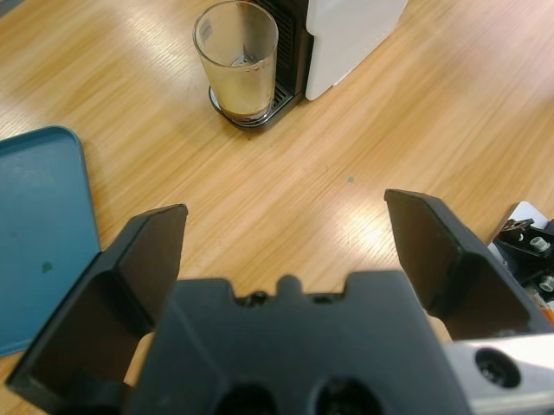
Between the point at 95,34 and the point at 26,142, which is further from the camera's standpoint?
the point at 95,34

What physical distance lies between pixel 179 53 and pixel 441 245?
0.393 m

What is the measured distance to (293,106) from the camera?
0.322 m

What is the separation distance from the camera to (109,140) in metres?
0.308

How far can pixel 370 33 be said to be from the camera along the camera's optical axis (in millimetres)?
301

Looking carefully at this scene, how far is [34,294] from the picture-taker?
0.879ft

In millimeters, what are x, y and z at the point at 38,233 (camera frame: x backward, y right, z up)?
(-281, -272, -10)

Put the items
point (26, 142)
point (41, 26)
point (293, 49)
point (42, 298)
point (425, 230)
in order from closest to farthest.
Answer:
point (425, 230), point (293, 49), point (42, 298), point (26, 142), point (41, 26)

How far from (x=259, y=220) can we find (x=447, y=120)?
28.0 centimetres

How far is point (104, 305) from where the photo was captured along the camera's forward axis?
0.242ft

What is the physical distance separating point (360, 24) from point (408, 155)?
15.5 centimetres

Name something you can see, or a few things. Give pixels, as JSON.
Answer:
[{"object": "cup", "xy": [236, 59]}]

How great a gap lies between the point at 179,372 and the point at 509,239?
359 mm

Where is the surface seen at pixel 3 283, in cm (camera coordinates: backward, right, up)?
(-26.8, -30.4, -6.4)

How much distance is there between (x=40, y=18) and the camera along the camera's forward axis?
0.339m

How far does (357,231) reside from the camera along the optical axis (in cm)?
30.0

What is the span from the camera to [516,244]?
10.98 inches

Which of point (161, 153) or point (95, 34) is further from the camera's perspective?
point (95, 34)
